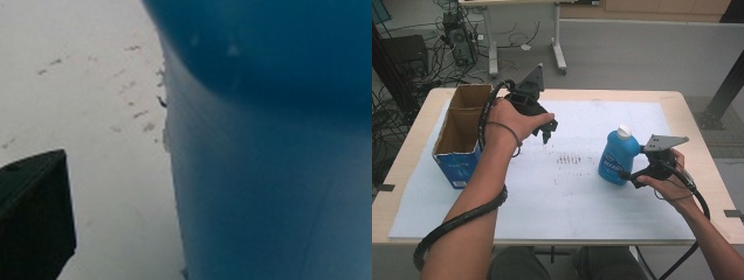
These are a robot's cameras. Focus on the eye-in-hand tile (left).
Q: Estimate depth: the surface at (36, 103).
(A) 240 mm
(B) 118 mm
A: (A) 240 mm
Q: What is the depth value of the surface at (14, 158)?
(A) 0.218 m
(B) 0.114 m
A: (A) 0.218 m
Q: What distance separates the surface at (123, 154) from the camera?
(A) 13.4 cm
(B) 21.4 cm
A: (B) 21.4 cm
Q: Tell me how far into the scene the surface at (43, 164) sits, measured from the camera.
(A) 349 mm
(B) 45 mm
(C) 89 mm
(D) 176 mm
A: (C) 89 mm
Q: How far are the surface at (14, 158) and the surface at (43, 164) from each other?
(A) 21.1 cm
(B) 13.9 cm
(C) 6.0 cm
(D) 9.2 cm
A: (B) 13.9 cm
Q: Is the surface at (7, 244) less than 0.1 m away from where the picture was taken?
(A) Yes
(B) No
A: (A) Yes
